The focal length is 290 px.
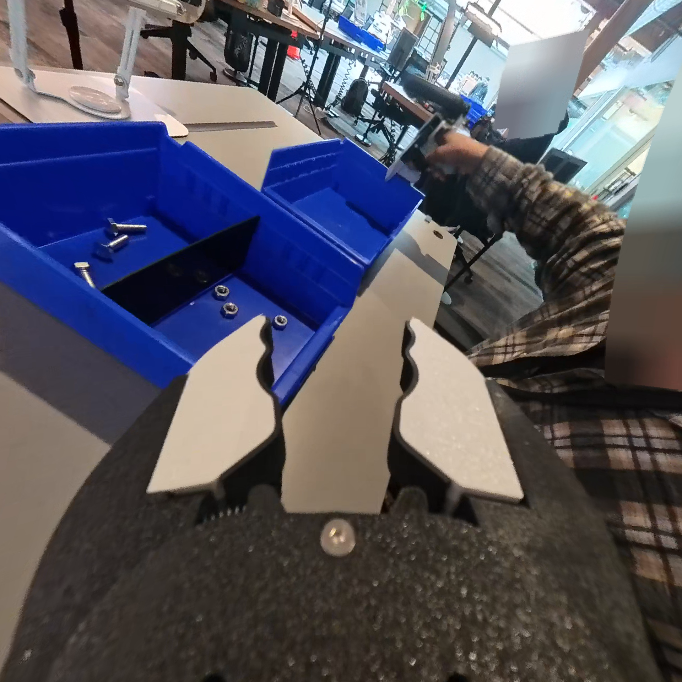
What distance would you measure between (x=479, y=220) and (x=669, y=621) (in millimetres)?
2390

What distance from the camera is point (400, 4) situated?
15.104 feet

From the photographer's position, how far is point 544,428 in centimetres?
33.1

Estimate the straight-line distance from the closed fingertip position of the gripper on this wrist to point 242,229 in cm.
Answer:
23.7

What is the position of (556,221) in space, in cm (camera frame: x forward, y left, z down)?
(48.0, -36.2, -20.0)

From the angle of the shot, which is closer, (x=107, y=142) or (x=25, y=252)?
(x=25, y=252)

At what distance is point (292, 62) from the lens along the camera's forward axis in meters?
4.453

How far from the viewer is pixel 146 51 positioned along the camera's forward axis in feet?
7.984

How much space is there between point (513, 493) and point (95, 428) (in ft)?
0.905

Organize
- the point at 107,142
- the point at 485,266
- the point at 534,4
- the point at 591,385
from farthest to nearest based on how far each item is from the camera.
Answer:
the point at 534,4 → the point at 485,266 → the point at 591,385 → the point at 107,142

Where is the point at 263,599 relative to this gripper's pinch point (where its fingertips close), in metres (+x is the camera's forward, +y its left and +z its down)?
(-0.101, 0.011, 0.048)

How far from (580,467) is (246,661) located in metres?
0.354

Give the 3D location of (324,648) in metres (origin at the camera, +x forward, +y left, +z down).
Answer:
(0.038, 0.002, 0.041)

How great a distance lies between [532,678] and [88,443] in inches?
10.83

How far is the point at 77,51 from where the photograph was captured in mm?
1011

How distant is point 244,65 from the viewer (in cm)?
281.6

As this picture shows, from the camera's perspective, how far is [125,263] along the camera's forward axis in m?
0.312

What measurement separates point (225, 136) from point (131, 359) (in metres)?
0.567

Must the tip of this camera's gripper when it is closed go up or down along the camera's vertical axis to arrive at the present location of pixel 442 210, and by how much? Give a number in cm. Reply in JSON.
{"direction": "up", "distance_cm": 99.9}

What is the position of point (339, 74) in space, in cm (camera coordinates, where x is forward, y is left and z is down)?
(443.5, 3.0, -413.2)

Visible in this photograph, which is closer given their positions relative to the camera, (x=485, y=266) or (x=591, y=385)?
(x=591, y=385)

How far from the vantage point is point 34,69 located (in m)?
0.430

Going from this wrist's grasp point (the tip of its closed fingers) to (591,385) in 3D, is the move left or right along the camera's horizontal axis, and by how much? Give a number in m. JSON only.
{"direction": "right", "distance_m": 0.283}

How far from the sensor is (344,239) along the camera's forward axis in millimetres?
558

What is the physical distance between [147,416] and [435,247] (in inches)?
31.11

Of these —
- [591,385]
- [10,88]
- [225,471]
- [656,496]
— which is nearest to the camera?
[225,471]
